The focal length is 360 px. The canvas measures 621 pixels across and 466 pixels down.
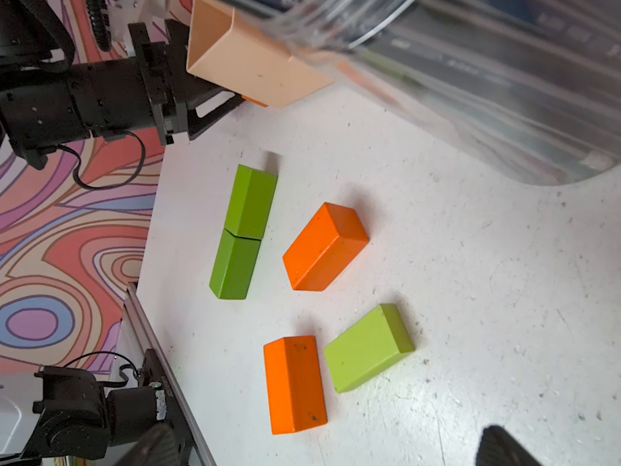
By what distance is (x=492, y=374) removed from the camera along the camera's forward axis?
175 millimetres

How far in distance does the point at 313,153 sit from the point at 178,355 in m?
0.338

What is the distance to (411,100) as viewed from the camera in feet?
0.343

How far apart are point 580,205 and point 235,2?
0.159m

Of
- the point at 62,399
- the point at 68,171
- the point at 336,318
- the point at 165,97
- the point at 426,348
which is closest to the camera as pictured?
the point at 426,348

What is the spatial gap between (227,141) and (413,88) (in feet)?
1.271

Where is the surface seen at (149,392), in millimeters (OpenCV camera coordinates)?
(-212, 198, 491)

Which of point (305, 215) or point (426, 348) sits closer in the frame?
point (426, 348)

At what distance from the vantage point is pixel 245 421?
0.347 metres

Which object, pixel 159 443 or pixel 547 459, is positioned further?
pixel 547 459

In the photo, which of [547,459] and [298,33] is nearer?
[298,33]

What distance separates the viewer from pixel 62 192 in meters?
0.640

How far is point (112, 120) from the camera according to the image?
0.326 m

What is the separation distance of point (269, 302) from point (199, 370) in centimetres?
16.6

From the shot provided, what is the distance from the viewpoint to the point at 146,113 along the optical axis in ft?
1.091

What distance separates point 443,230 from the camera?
206mm

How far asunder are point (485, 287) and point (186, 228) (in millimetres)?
443

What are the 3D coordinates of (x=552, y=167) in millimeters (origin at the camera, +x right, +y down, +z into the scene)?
(98, -25, 141)

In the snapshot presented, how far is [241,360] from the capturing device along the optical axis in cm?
36.7

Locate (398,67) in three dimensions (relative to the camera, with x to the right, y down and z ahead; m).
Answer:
(0.022, -0.038, 0.090)

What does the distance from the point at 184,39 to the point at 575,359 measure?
347 mm

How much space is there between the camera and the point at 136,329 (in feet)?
2.153

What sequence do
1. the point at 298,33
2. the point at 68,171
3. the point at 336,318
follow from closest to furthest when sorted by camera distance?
the point at 298,33
the point at 336,318
the point at 68,171
